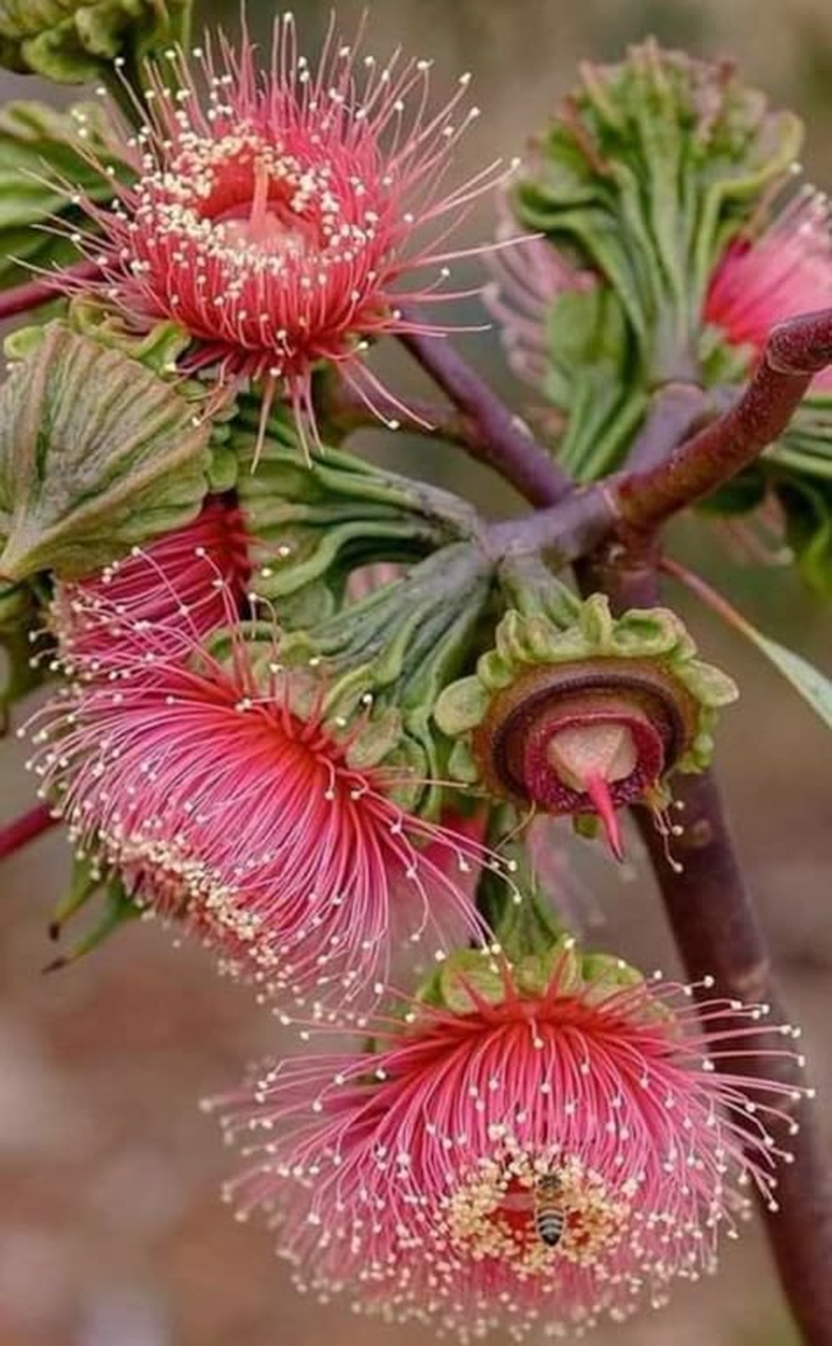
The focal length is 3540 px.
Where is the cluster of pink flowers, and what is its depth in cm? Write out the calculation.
Pixel: (237, 781)
Edge pixels: (72, 585), (388, 974)
Span in the image = sqrt((388 - 72)^2 + (974 - 585)^2) = 501 px
Physical span: about 7.4 cm
Distance from the camera = focal length * physical span / span in the image = 3540 * 7.4 / 501 = 52.3 cm
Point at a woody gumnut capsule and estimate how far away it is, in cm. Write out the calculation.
Pixel: (583, 711)
Edge pixels: (443, 729), (734, 690)
Span in the image = sqrt((734 - 443)^2 + (729 - 690)^2) = 294 px
Physical span: about 4.1 cm
Distance from the camera = focal length * physical span / span in the image = 3540 * 4.1 / 294 = 49.4 cm
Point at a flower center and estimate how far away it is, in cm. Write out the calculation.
Pixel: (536, 1213)
Edge pixels: (448, 1209), (627, 1218)
Span in the image = sqrt((627 - 448)^2 + (1218 - 1209)^2) = 179 px
Physical span: about 2.6 cm
Distance from the camera = focal length * physical span / span in the image = 3540 * 2.6 / 179 = 51.4 cm
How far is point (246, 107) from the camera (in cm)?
53.4
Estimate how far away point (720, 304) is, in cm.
61.4
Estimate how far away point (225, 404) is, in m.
0.516
